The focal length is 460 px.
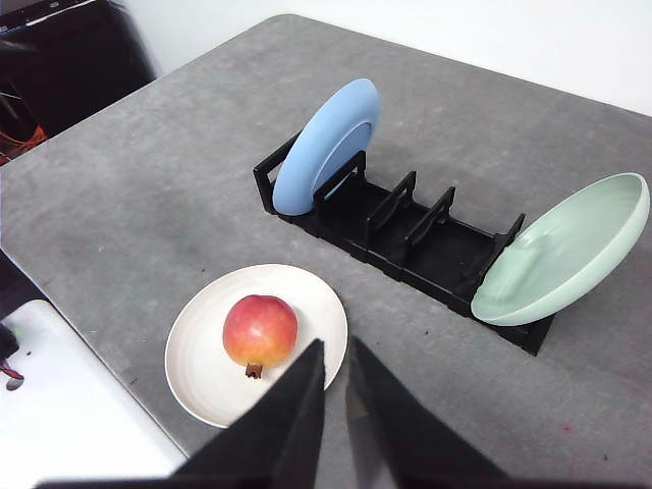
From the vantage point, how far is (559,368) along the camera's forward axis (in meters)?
0.473

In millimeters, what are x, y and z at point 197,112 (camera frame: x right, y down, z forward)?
(-253, -240, 848)

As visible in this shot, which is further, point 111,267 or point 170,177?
point 170,177

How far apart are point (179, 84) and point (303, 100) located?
27.0cm

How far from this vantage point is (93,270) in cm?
62.4

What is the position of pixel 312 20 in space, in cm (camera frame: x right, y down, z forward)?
(-5.1, -50.0, 104.0)

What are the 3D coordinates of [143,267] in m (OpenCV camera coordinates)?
(-0.257, 0.032, 0.619)

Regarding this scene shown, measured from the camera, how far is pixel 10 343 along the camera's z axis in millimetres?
552

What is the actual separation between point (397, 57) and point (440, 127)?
0.240 m

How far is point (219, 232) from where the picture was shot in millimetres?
646

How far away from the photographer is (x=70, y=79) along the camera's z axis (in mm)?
1562

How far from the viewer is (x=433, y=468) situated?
0.225 ft

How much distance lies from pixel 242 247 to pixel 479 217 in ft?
1.049

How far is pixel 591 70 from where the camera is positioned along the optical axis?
0.731m

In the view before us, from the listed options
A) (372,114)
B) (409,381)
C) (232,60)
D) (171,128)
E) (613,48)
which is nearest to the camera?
(409,381)

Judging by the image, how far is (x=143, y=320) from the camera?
0.565m

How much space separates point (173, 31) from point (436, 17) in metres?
0.958

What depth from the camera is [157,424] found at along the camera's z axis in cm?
48.0

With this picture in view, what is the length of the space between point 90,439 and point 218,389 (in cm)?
13.8

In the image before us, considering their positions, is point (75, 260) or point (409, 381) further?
point (75, 260)

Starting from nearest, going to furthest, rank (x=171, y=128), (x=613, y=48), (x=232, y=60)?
1. (x=613, y=48)
2. (x=171, y=128)
3. (x=232, y=60)

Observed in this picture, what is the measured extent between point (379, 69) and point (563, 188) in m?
0.423
